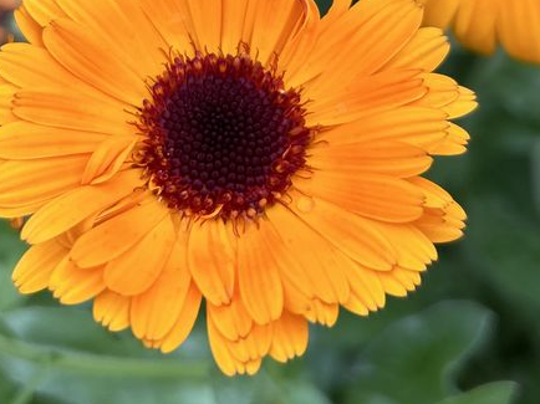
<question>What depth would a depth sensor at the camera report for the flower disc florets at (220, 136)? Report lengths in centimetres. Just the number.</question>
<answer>28.1</answer>
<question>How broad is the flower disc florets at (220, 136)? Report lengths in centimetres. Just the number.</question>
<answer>2.2</answer>
